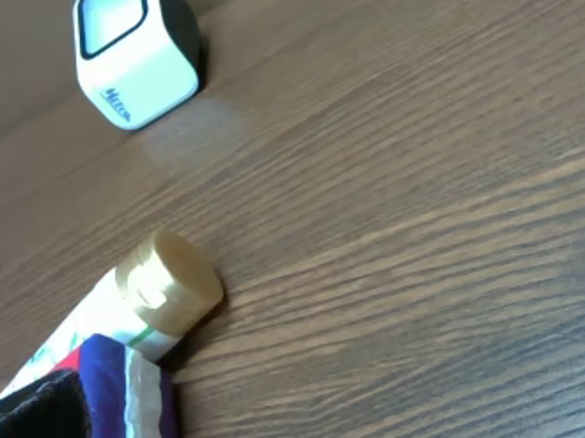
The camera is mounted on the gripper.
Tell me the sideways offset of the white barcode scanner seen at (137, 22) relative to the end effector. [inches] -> left 7.2
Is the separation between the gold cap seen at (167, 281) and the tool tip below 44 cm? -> yes
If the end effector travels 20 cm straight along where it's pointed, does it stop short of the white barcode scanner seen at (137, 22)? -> yes
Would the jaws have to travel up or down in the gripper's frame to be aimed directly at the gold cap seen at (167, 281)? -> down
